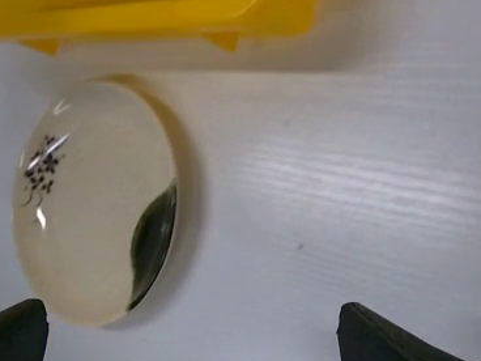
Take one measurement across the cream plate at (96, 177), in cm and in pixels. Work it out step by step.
True size ≈ 15.5 cm
Opposite edges: (94, 81), (94, 325)
Size in the image = 325 - 81 = 244 px
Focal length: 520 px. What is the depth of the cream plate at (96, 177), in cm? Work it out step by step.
Depth = focal length × true size / size in the image = 520 × 15.5 / 244 = 33.0 cm
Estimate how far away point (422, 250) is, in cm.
21.5
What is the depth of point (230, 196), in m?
0.273
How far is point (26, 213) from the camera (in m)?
0.364
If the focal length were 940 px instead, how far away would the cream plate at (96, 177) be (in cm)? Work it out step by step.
Depth = focal length × true size / size in the image = 940 × 15.5 / 244 = 59.7 cm
